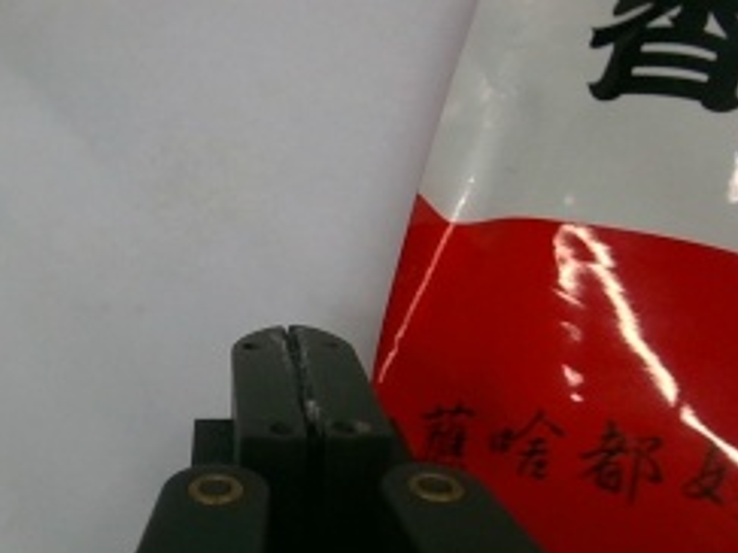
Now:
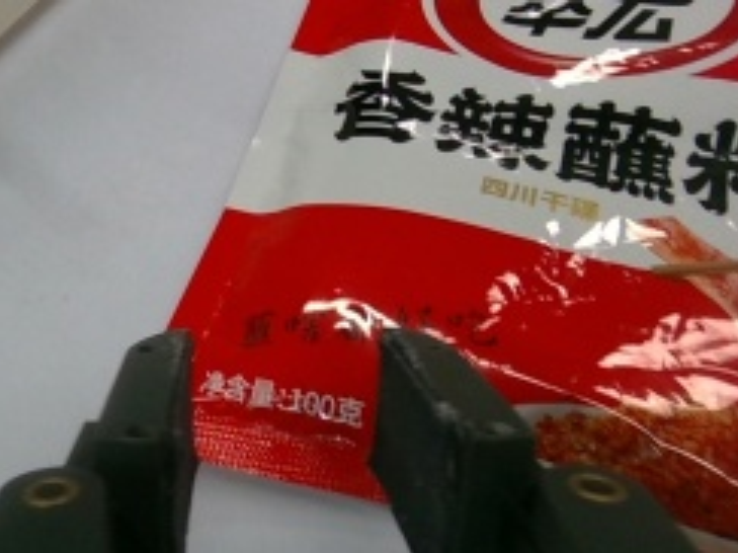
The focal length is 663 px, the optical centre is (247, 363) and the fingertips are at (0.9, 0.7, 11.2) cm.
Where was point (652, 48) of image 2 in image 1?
out of view
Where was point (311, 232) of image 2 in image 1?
[537, 268]
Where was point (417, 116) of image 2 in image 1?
out of view
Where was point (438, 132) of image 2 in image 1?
out of view
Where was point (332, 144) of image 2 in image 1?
[585, 105]
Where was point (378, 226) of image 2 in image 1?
[663, 274]
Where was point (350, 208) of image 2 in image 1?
[612, 232]
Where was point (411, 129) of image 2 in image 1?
out of view
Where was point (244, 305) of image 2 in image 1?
[422, 385]
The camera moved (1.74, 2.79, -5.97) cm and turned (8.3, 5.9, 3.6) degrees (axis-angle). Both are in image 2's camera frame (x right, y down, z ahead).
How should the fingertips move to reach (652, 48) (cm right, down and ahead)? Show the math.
In image 1: out of view, so can't triangulate
Depth by eye ≈ 16.8 cm
Right of the camera ≈ 10.4 cm
Down from the camera ≈ -8.1 cm
From the fingertips = (right, down, depth) − fingertips = (10.4, -8.1, 16.8) − (0.9, 0.7, 11.2) = (9.5, -8.8, 5.6) cm
Between the fingers? no
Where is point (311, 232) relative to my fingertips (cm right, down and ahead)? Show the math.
In image 1: (537, 268)
Lens distortion: small
With the camera's turn undone = (537, 268) rotated by (-8.3, -5.9, -3.6) degrees = (453, 351)
Disparity in x = 453 − 311 = 142 px
Pixels from centre = 453 − 247 = 206 px
Depth = (focal length × move right − pixels from centre × move ahead) ÷ disparity = (663 × 1.74 − 206 × (-5.97)) ÷ 142 = (1153.62 − (-1229.82)) ÷ 142 = 2383.44 ÷ 142 = 16.8 cm
Right of the camera = (x − centre x) × depth ÷ focal length = (311 − 247) × 16.8 ÷ 663 = 1.6 cm
Down from the camera = (y − centre y) × depth ÷ focal length = (232 − 363) × 16.8 ÷ 663 = -3.3 cm
From the fingertips = (right, down, depth) − fingertips = (1.6, -3.3, 16.8) − (0.9, 0.7, 11.2) = (0.7, -4.0, 5.6) cm
Between the fingers? no
